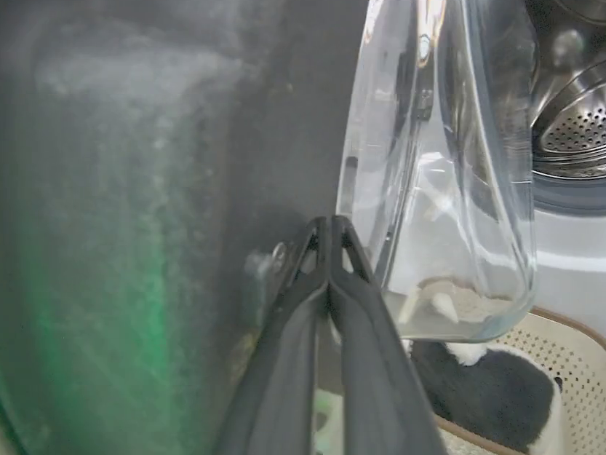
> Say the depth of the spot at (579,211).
17.2 inches
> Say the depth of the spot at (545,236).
18.6 inches
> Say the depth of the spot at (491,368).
19.0 inches
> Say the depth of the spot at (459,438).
15.0 inches
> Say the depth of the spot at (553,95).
25.4 inches
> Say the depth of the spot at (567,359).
20.1 inches
